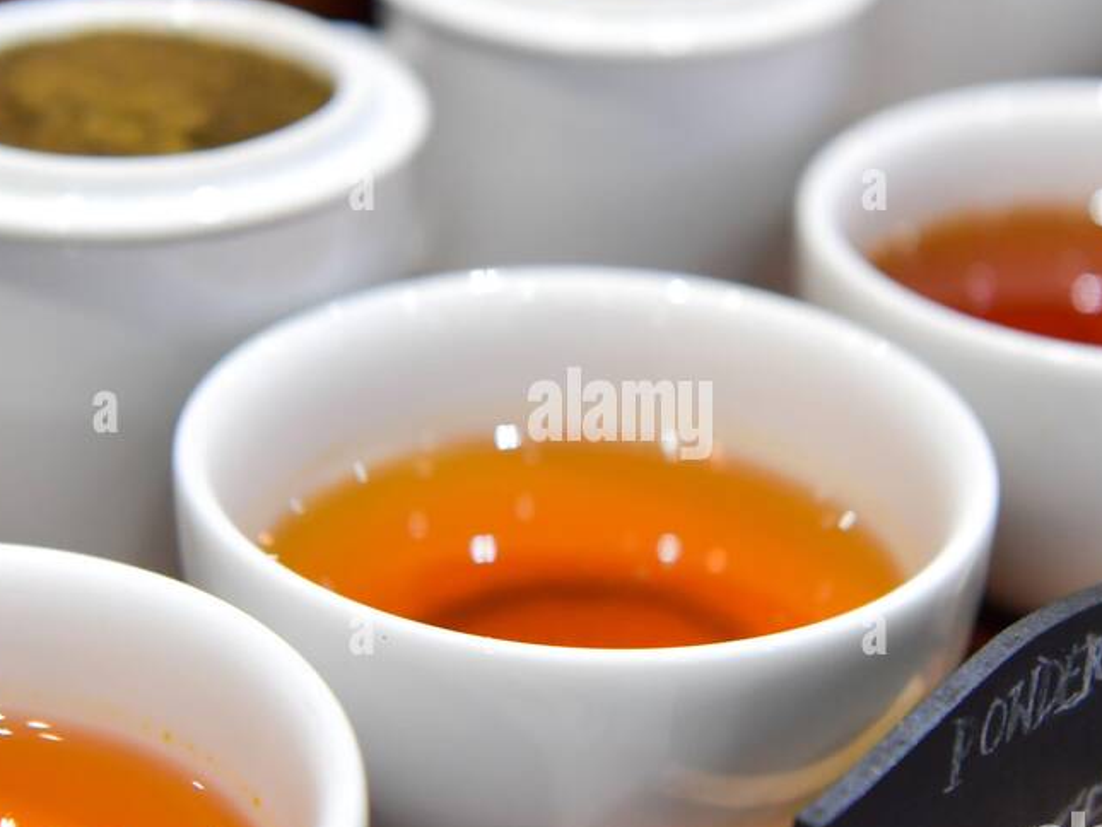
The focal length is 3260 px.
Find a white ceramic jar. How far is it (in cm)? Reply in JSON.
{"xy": [67, 269], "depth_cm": 41.8}
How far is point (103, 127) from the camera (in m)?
0.440
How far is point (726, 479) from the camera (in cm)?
45.6
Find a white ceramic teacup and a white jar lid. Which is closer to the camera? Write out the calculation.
White ceramic teacup: pixel (595, 716), depth ≈ 37.6 cm
White jar lid: pixel (123, 185), depth ≈ 42.0 cm
Depths: 37.6 < 42.0
Closer: white ceramic teacup
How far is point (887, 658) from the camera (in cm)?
38.8
